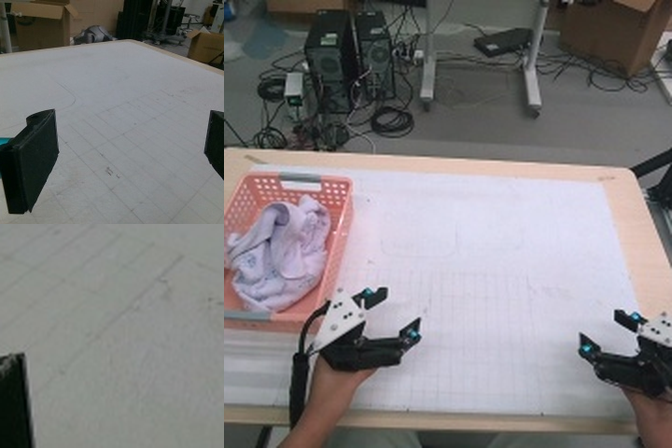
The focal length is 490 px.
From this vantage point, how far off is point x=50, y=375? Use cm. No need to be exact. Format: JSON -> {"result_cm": 20}
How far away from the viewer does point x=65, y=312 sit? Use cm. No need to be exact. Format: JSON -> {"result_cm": 23}
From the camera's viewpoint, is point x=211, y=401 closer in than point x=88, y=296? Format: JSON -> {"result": true}
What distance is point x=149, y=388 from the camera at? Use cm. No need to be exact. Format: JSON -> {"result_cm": 19}
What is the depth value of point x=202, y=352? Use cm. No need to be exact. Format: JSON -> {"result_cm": 20}
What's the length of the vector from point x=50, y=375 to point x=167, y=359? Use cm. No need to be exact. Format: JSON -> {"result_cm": 5}
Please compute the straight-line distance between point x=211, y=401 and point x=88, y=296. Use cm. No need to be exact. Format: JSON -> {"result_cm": 8}
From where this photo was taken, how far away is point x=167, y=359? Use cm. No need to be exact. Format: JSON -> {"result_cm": 20}
